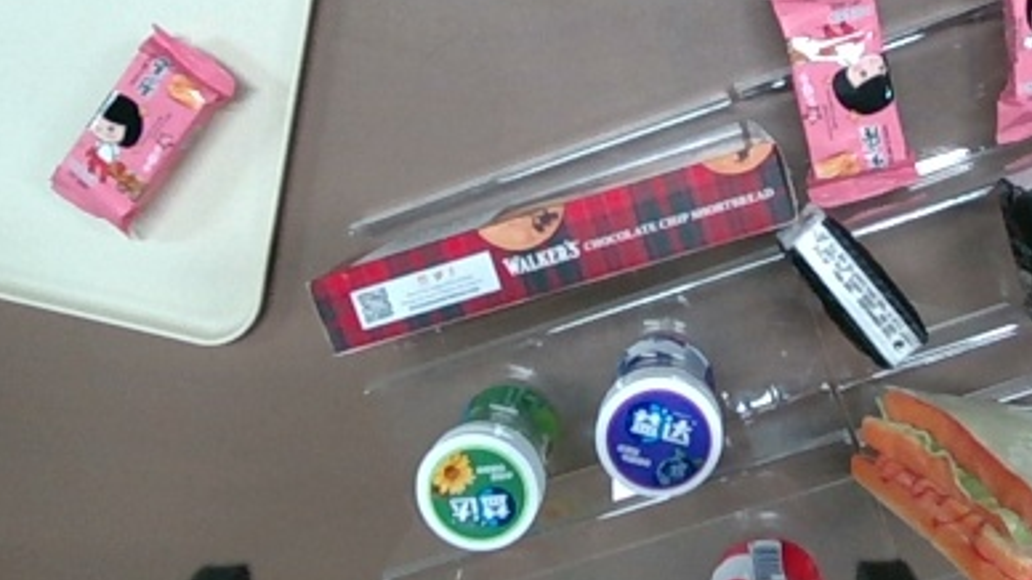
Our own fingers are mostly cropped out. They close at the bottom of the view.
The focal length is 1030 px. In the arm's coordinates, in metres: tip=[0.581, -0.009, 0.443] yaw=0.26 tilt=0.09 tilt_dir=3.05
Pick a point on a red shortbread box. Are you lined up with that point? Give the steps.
Red shortbread box: pixel (549, 256)
Where the gripper would land: (672, 261)
Error right in the picture: about -0.059 m
Error up in the picture: about 0.002 m
Picture right, in the arm's axes = (cos(yaw), sin(yaw)) = (cos(0.26), sin(0.26)) = (0.966, 0.257)
Picture up, in the arm's axes = (-sin(yaw), cos(yaw)) = (-0.257, 0.966)
Move = error right * picture right + error up * picture up = -0.059 * (0.966, 0.257) + 0.002 * (-0.257, 0.966) = (-0.058, -0.013) m
New position = tip + move = (0.581, -0.009) + (-0.058, -0.013) = (0.523, -0.022) m
Length of the move = sqrt((-0.058)^2 + (-0.013)^2) = 0.059 m
Lined up (within 0.02 m)? 0.059 >= 0.02, so no
